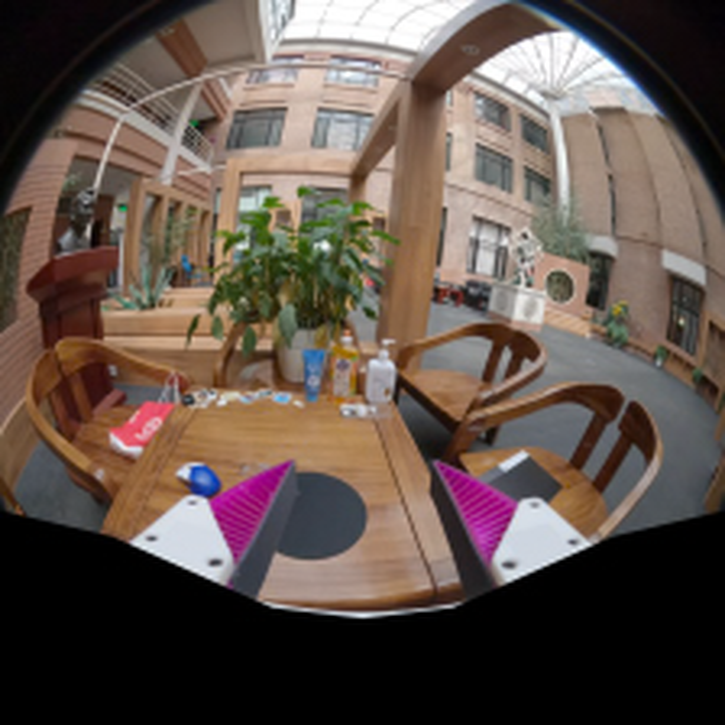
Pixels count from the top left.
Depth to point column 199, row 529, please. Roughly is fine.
From the viewpoint of this photo, point column 199, row 529 is 7 centimeters away.
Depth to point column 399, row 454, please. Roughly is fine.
From the viewpoint of this photo, point column 399, row 454 is 65 centimeters away.
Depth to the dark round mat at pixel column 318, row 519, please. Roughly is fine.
From the viewpoint of this photo, the dark round mat at pixel column 318, row 519 is 44 centimeters away.
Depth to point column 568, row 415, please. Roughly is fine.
From the viewpoint of this photo, point column 568, row 415 is 209 centimeters away.
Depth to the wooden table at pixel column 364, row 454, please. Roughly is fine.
From the viewpoint of this photo, the wooden table at pixel column 364, row 454 is 64 centimeters away.
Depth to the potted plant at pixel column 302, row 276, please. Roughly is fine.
From the viewpoint of this photo, the potted plant at pixel column 302, row 276 is 122 centimeters away.
